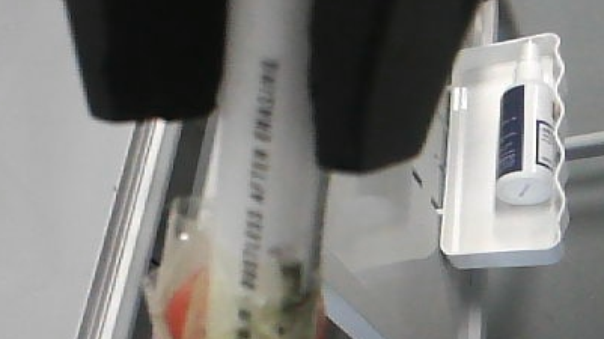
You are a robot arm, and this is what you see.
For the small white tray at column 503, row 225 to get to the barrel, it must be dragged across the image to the left.
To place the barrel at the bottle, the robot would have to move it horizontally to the right in the image.
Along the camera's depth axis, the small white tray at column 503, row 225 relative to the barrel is farther.
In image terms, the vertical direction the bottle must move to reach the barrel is down.
